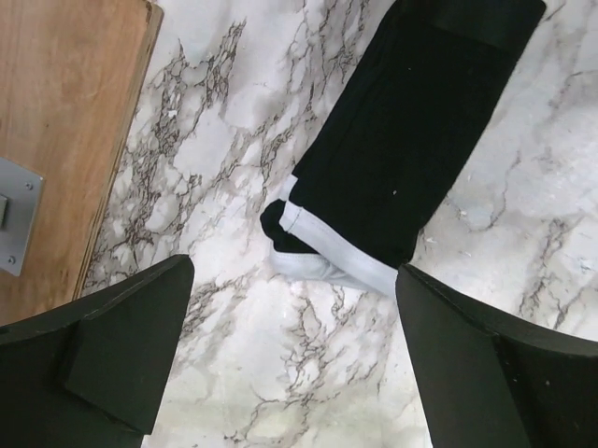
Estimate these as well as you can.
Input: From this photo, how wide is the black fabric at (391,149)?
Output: I'd put it at 0.091 m.
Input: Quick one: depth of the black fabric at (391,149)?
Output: I'd say 0.240 m.
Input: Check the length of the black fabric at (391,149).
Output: 0.138 m, roughly.
